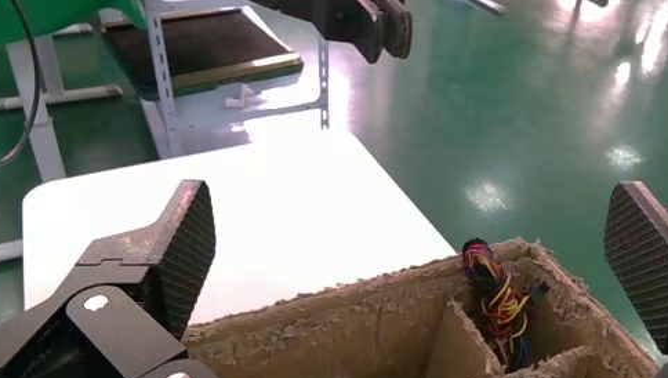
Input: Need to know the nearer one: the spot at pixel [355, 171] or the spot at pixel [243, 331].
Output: The spot at pixel [243, 331] is nearer the lens.
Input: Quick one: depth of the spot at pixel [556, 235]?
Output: I'd say 2056 millimeters.
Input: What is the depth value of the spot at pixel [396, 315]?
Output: Roughly 487 millimeters from the viewpoint.
